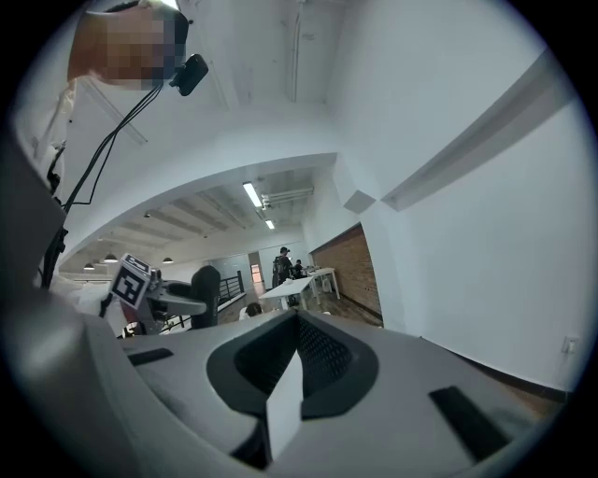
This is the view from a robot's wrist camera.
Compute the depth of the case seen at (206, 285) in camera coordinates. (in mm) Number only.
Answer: 239
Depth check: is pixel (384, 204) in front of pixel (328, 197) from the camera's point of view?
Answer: Yes.
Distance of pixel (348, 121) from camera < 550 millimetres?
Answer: No.
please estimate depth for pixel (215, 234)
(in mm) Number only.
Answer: 4496
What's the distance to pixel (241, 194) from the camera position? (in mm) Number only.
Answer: 3028
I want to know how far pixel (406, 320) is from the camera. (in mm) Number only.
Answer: 931
